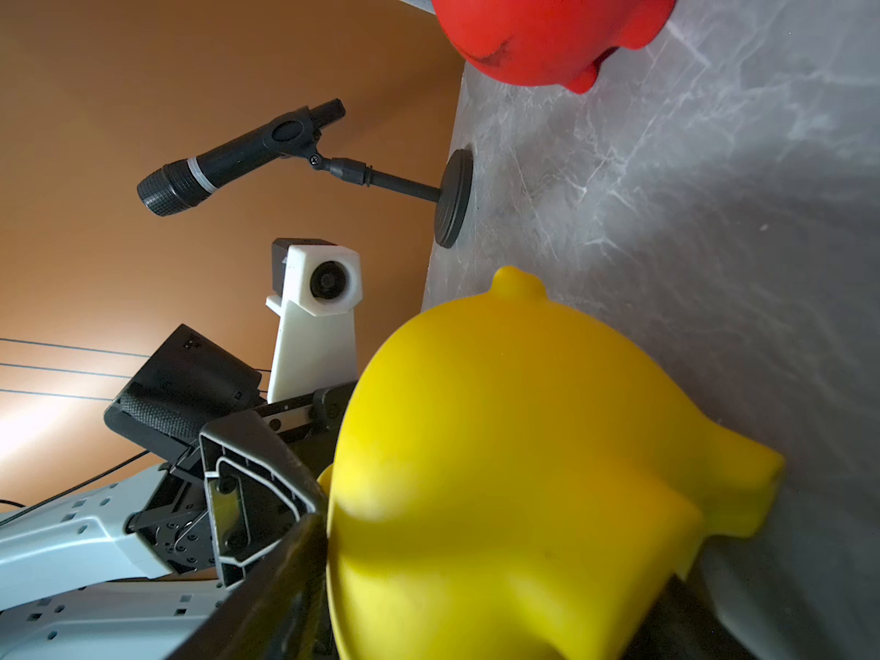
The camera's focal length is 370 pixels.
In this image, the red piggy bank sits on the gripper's right.
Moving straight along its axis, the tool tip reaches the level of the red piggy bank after 0.126 m.
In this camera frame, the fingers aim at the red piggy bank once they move up.
